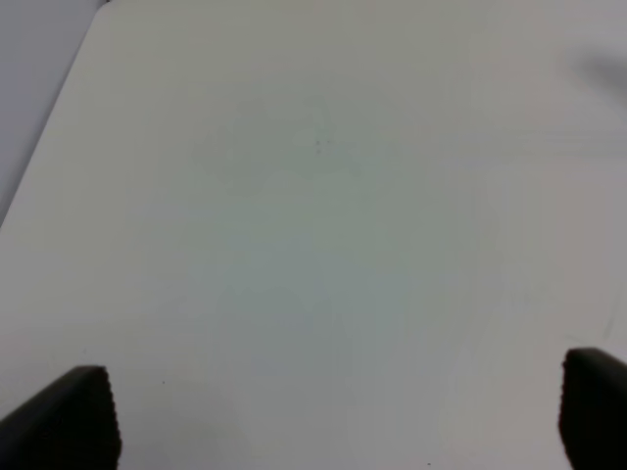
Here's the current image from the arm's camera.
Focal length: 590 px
[request] For this photo, is pixel column 335, row 269 or pixel column 426, row 399 closer to the camera?
[reply] pixel column 426, row 399
[request] Check whether pixel column 273, row 225 lies at a greater depth than pixel column 212, row 435.
[reply] yep
[request] How far back from the lens is pixel column 568, row 325? Round it. Spell it out.
[reply] fourteen inches
[request] Looking at this photo, would you say pixel column 575, row 274 is nearer to the camera than pixel column 591, row 120?
[reply] yep
